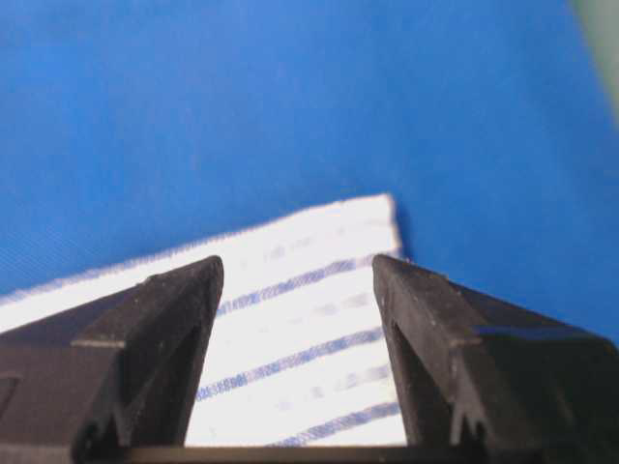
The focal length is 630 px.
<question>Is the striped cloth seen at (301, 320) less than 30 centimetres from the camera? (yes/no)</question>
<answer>yes</answer>
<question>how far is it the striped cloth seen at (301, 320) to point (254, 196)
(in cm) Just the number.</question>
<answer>5.1</answer>
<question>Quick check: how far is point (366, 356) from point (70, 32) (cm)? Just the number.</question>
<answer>17.5</answer>
